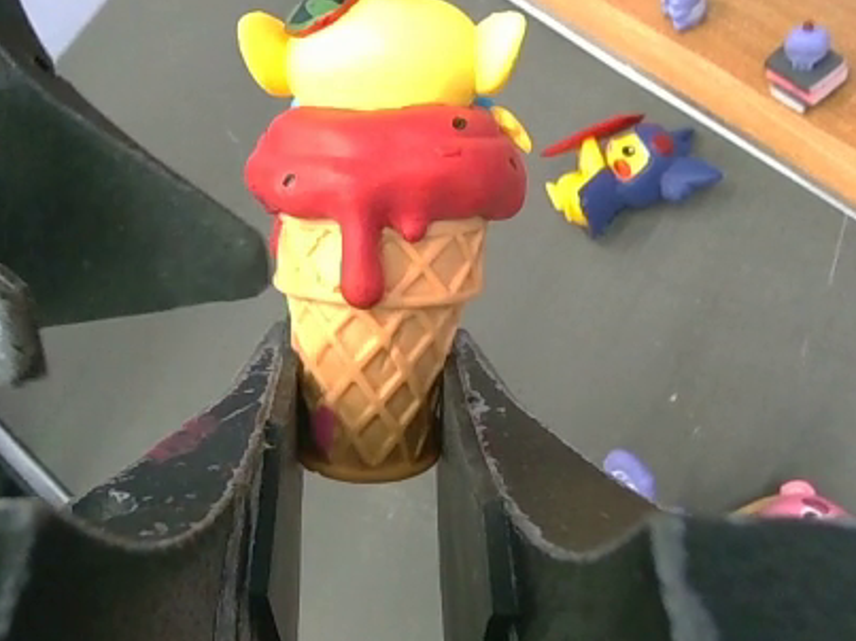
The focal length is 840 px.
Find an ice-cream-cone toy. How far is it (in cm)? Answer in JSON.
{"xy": [385, 172], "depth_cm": 10.6}
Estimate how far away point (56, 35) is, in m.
0.70
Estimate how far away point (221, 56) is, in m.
0.58
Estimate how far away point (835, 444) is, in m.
0.31
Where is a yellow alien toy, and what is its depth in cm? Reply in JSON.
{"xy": [398, 49], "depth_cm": 10.9}
